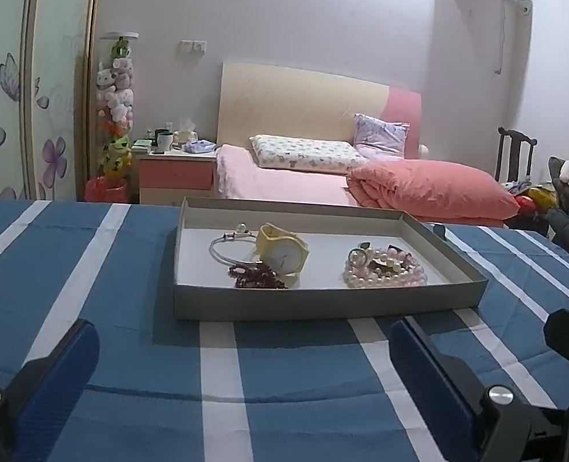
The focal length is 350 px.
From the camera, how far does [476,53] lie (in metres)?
2.31

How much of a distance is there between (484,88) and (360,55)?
1206mm

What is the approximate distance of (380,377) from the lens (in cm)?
24.1

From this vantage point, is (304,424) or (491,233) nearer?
(304,424)

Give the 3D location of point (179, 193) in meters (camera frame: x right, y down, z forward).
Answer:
(-0.594, -0.217, 1.942)

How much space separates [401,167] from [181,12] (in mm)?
1588

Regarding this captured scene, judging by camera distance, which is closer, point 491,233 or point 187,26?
point 491,233

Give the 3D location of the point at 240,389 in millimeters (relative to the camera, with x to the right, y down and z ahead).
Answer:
(-27, 105, 215)

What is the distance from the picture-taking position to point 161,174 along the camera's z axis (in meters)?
1.88

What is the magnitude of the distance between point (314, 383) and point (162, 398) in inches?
4.04

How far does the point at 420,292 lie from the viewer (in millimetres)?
310

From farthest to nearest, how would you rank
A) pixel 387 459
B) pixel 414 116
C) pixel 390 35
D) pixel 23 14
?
pixel 414 116 → pixel 390 35 → pixel 23 14 → pixel 387 459

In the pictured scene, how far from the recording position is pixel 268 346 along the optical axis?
25.8 centimetres

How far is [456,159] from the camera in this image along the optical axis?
103.51 inches

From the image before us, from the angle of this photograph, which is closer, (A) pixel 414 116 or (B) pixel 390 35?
(B) pixel 390 35

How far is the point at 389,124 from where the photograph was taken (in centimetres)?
224.2

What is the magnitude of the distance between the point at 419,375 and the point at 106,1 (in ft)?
7.91

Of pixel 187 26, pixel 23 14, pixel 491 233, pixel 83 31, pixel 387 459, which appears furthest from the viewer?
pixel 187 26

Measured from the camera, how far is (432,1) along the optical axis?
2069 millimetres

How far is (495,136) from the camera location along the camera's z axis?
8.652 ft

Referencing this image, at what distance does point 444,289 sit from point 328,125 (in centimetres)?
206.3

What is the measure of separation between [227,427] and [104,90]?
2047 mm

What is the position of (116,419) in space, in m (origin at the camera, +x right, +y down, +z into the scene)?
(-0.096, 0.114, 0.171)
